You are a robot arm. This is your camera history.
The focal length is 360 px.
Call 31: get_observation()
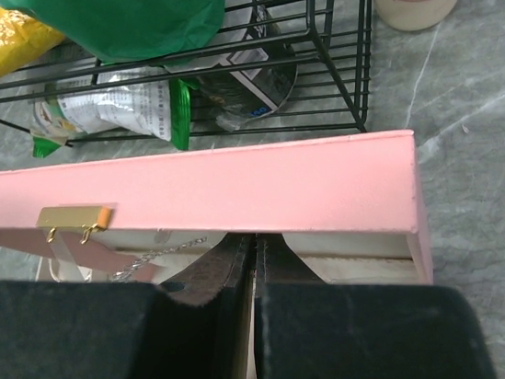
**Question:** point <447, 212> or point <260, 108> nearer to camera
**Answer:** point <447, 212>

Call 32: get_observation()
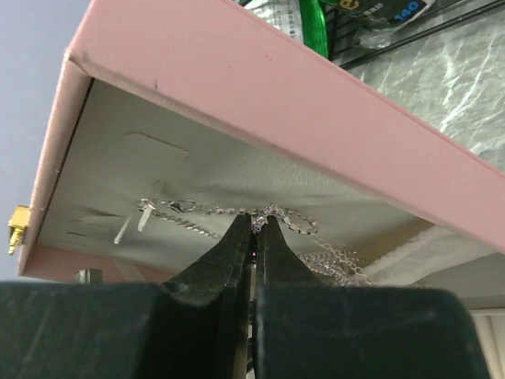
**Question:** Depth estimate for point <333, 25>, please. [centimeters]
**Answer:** 37.8 centimetres

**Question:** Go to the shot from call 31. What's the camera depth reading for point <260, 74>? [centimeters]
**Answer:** 32.1 centimetres

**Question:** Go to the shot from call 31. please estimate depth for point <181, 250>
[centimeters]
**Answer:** 26.0 centimetres

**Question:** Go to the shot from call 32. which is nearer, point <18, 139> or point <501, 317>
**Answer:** point <501, 317>

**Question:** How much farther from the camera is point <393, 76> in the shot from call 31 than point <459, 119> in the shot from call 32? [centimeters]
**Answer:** 8.4 centimetres

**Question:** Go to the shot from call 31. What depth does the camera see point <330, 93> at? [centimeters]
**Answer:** 36.0 centimetres

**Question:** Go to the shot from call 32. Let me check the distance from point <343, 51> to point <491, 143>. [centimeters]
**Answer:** 17.9 centimetres

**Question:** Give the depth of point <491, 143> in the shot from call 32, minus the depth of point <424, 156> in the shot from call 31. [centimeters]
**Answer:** -7.9 centimetres

